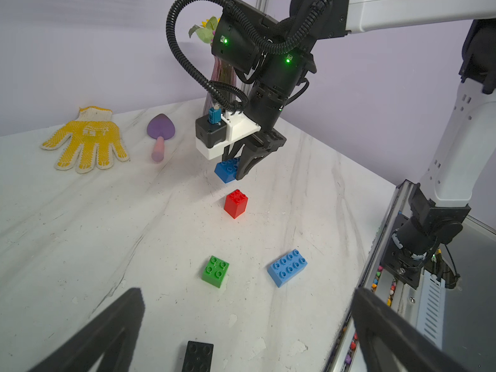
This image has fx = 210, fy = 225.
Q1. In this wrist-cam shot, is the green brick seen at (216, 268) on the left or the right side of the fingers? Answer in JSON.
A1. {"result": "left"}

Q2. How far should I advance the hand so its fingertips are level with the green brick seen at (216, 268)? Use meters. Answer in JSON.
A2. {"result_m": 0.176}

